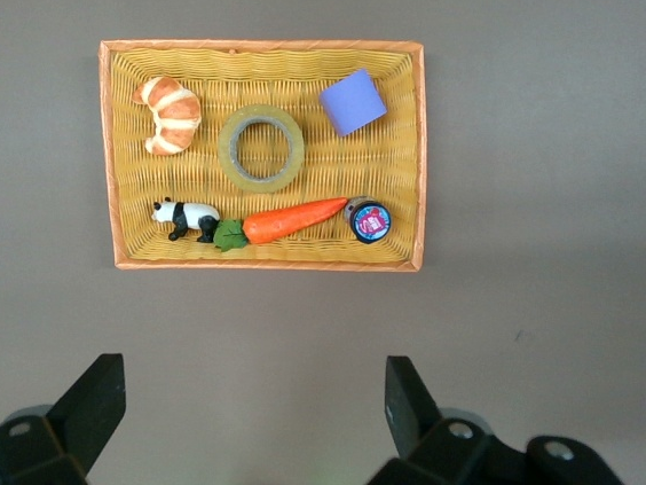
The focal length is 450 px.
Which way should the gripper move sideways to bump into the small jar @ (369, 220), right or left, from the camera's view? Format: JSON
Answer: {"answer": "right"}
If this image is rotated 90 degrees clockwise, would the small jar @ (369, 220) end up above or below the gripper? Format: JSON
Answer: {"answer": "below"}
